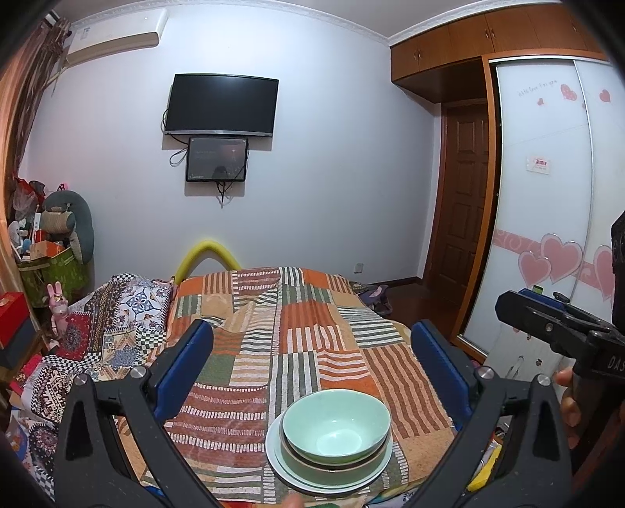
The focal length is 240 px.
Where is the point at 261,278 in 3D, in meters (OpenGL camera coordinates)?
(-0.211, -0.102, -0.951)

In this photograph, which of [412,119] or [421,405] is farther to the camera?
[412,119]

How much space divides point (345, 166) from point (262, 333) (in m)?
1.537

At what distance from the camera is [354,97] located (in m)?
1.645

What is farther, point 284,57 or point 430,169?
point 430,169

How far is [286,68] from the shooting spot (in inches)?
53.90

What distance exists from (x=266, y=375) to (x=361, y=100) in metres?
2.016

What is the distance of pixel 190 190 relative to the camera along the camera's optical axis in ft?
4.555

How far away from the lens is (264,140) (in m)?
1.493

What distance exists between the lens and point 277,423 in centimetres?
32.0

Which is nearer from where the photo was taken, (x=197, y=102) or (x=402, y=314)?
(x=197, y=102)

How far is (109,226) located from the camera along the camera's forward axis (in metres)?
1.184

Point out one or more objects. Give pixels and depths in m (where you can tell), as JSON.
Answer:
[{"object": "TV", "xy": [222, 106], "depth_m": 1.240}, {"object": "plush", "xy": [66, 231]}, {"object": "pale green plate", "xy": [291, 475]}, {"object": "wooden door", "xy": [465, 219], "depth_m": 1.891}, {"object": "pale green bowl", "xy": [336, 424], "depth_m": 0.292}, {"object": "patchwork-covered bed", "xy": [297, 324], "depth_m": 0.658}]

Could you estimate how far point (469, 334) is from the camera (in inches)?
51.46

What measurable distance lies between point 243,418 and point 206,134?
1502 mm

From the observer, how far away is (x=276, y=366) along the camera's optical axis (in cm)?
48.8

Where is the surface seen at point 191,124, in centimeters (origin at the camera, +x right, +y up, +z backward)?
(-76.1, 80.0, -119.8)

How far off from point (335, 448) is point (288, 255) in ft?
5.244
